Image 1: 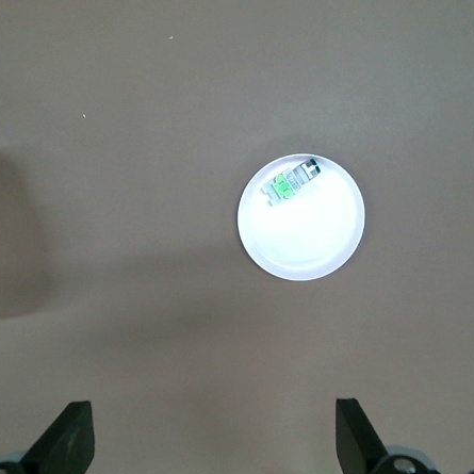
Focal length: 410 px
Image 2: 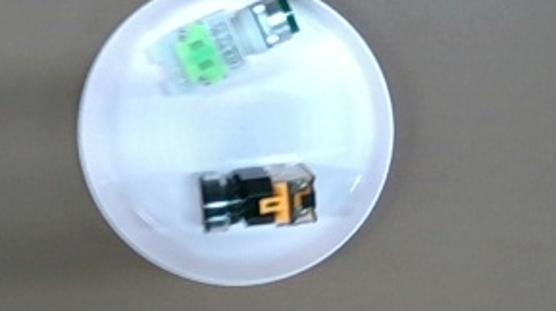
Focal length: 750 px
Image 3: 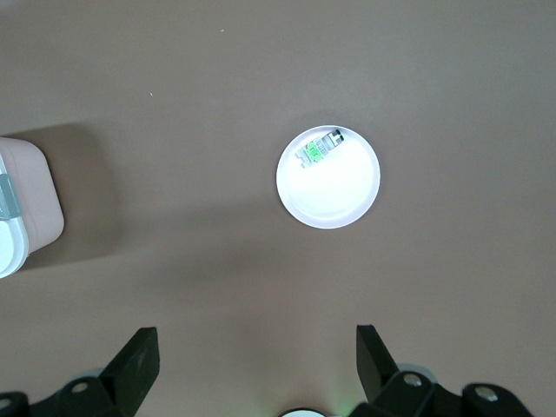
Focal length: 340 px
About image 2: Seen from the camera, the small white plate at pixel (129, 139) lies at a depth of 451 millimetres.
